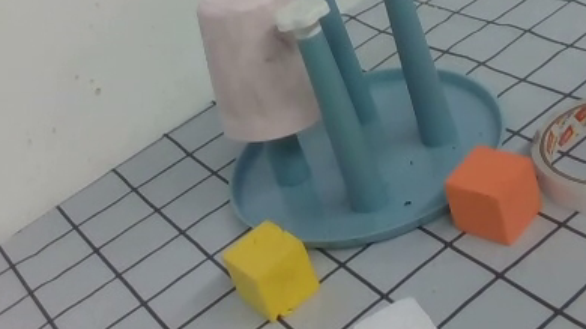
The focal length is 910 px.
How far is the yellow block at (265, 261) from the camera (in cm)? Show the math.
True span ≈ 4.8 cm
Opposite edges: (245, 236), (299, 304)
Span in pixels = √((299 - 245)² + (304 - 236)²) = 87 px
Distance from the camera = focal length × true span / span in pixels = 910 × 4.8 / 87 = 50.2 cm
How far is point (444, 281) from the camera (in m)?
0.493
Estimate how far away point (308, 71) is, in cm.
51.4
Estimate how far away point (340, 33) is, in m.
0.591
